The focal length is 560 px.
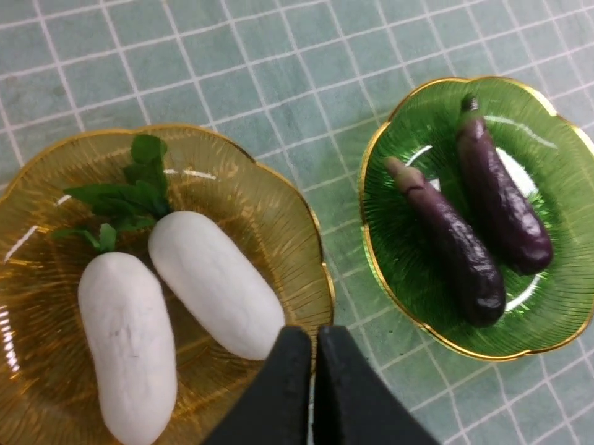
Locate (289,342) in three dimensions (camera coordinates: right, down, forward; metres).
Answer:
(-0.001, 0.023, 0.107)

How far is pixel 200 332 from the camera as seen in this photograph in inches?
16.25

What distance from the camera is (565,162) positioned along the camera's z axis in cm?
52.0

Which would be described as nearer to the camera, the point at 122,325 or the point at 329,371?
the point at 329,371

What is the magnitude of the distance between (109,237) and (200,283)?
69mm

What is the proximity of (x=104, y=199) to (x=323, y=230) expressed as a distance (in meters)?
0.171

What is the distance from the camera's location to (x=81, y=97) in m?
0.434

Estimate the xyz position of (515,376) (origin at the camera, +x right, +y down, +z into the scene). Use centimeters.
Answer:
(18.4, 13.0, 47.1)

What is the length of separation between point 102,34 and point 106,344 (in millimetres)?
253

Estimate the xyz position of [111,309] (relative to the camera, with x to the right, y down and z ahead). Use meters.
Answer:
(-0.114, 0.054, 0.347)

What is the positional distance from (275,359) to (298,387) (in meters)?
0.010

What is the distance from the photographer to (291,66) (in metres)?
0.496

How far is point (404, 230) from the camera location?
1.557 feet

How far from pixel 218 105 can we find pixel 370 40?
16.5 cm

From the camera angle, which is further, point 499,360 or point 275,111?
point 275,111

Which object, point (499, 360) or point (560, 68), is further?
point (560, 68)

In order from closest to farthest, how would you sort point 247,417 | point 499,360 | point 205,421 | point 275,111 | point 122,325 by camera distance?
point 247,417, point 122,325, point 205,421, point 499,360, point 275,111

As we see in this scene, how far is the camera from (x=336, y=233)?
18.11 inches

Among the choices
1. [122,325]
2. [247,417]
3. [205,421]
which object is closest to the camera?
[247,417]

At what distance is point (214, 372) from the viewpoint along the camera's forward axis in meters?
0.407

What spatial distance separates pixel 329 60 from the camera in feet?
1.668

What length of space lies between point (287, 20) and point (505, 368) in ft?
1.177

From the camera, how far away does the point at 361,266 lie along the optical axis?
0.456 meters
